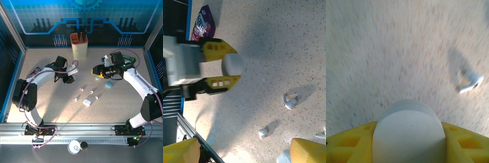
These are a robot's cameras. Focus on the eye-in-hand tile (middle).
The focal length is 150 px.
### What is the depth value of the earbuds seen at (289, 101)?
About 27.5 cm.

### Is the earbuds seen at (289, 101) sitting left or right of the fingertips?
Right.

